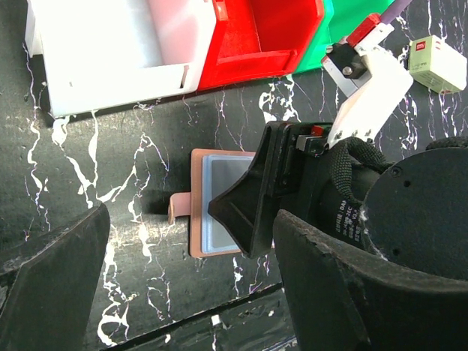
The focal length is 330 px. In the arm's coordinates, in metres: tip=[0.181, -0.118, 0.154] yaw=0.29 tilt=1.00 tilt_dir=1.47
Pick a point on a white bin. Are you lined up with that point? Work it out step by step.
White bin: pixel (121, 41)
Where the gripper would land if it went straight down: (104, 197)
Error right in the picture ≈ 0.011 m
Error up in the picture ≈ 0.132 m
Picture right, in the arm's axes = (cos(yaw), sin(yaw)) = (cos(0.29), sin(0.29)) = (0.958, 0.286)
Picture up, in the arm's axes = (-sin(yaw), cos(yaw)) = (-0.286, 0.958)
Move = error right * picture right + error up * picture up = 0.011 * (0.958, 0.286) + 0.132 * (-0.286, 0.958) = (-0.027, 0.130) m
New position = tip + move = (0.181, -0.118) + (-0.027, 0.130) = (0.154, 0.012) m
Distance to move = sqrt((-0.027)^2 + 0.130^2) = 0.133 m
Lined up (within 0.02 m)? 0.133 >= 0.02, so no
